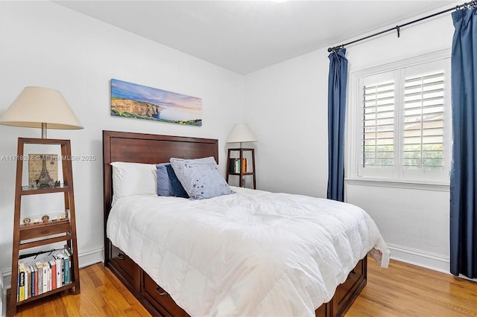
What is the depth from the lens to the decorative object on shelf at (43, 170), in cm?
179.2
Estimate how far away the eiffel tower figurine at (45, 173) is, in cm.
179.4
